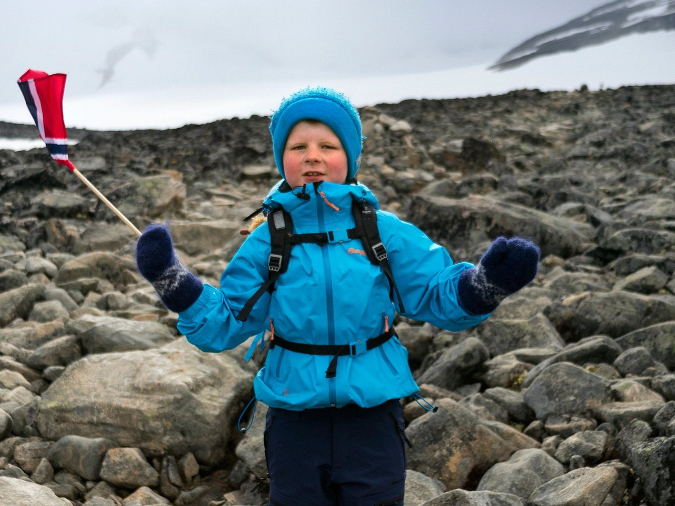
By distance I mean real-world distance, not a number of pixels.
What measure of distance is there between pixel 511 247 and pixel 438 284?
31 cm

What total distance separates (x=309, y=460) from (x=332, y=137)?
1.01 meters

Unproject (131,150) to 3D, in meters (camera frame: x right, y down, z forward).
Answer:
(-3.82, -1.91, 13.72)

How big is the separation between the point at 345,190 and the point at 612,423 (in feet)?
5.20

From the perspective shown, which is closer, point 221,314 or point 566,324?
point 221,314

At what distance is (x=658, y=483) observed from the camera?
92.2 inches

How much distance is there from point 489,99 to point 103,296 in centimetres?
1581

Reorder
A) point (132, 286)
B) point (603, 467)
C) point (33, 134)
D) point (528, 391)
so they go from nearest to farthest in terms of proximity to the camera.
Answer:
point (603, 467) < point (528, 391) < point (132, 286) < point (33, 134)

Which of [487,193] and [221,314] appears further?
[487,193]

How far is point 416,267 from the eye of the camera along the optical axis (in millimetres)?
2336

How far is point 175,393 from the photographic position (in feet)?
10.9

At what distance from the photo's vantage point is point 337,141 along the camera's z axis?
2.41 m

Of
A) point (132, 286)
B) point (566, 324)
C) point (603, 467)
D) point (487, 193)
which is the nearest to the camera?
point (603, 467)

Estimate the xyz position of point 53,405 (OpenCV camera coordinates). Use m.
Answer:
(-1.29, 0.69, 3.36)

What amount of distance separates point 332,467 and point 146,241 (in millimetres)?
850

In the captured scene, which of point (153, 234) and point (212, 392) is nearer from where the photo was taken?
point (153, 234)

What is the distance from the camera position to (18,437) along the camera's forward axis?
11.0ft

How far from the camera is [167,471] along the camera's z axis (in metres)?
3.19

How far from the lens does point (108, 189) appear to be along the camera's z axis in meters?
9.58

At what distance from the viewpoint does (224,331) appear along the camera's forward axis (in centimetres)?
222

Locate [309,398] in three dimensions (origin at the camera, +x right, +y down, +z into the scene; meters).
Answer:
(-0.08, 0.42, 2.14)

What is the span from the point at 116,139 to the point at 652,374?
13.7 m

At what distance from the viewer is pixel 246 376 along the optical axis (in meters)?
3.58
